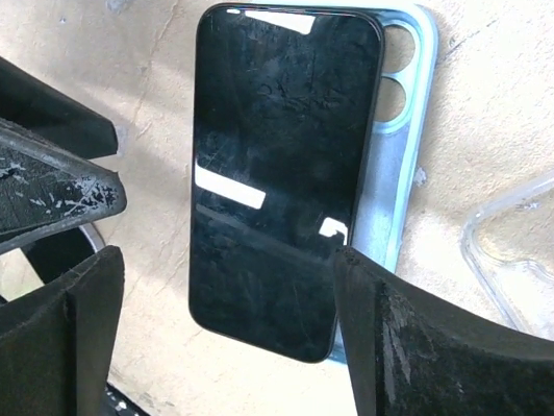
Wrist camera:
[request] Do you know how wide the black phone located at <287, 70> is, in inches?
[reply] About 2.9 in.
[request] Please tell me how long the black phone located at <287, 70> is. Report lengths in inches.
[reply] About 5.8 in.
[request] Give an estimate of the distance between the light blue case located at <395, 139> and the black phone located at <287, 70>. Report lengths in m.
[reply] About 0.048 m.
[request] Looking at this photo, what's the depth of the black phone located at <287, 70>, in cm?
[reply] About 16.8 cm.
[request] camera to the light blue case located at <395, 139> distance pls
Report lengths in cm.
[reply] About 16.9 cm.
